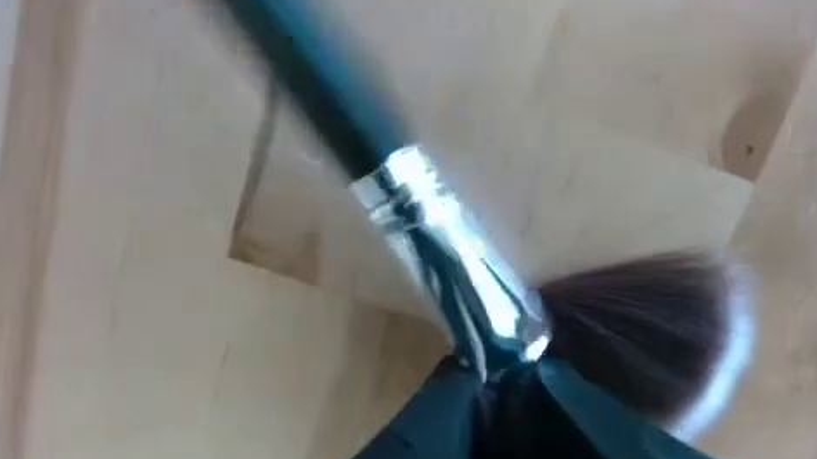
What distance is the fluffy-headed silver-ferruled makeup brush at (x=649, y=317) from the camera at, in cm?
about 10 centimeters
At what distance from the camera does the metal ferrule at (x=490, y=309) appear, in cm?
about 9 centimeters
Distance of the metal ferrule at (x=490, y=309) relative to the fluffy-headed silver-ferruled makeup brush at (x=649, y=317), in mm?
about 29 millimeters
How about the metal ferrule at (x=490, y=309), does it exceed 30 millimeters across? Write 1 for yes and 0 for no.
0
